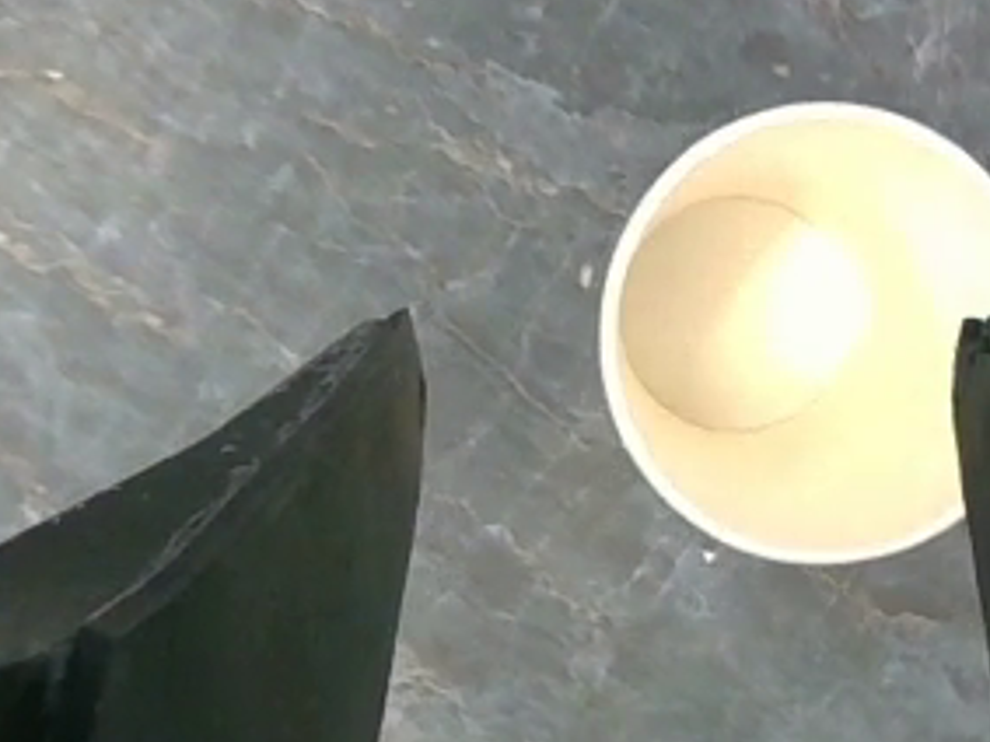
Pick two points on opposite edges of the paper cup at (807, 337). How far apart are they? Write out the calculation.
Real size ≈ 8.7 cm
Endpoints: (714, 533), (911, 123)
Size in pixels = √((911 - 714)² + (533 - 123)²) = 455 px
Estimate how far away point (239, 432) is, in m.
0.110
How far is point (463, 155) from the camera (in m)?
0.391
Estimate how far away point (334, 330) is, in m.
0.384
